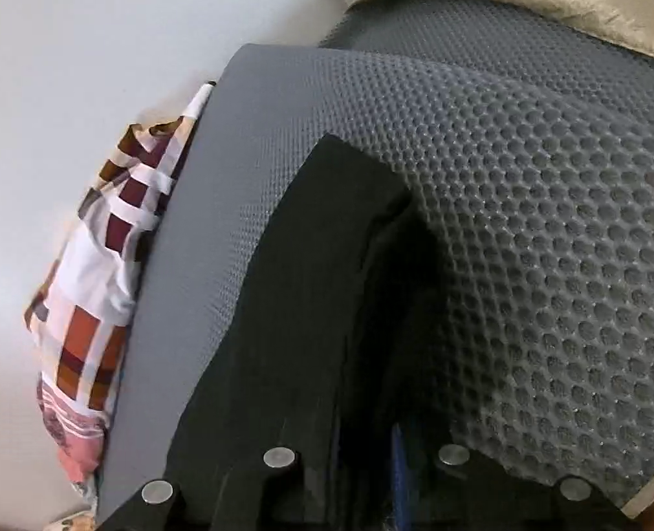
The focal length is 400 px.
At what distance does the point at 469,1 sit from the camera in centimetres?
24.6

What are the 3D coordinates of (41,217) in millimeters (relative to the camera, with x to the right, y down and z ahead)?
(-512, -87, 576)

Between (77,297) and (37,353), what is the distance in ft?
0.99

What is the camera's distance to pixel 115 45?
484 mm

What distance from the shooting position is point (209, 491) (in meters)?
0.07

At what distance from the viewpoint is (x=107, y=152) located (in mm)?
581

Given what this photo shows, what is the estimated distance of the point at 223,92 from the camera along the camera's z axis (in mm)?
465

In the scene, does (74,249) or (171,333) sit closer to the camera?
(171,333)

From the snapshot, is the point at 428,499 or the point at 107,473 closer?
the point at 428,499

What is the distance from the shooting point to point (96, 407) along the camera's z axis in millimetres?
575

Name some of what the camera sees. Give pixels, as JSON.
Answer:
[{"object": "mat", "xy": [590, 259]}]

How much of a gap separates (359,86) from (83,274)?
1.724 feet

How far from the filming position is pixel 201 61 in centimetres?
56.4

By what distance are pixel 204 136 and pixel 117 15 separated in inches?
10.68

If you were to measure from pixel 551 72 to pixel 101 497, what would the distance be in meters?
1.07

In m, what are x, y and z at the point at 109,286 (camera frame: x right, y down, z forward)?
(-0.332, 0.031, 0.542)

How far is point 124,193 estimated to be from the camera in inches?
20.95

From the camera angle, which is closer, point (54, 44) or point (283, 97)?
point (283, 97)
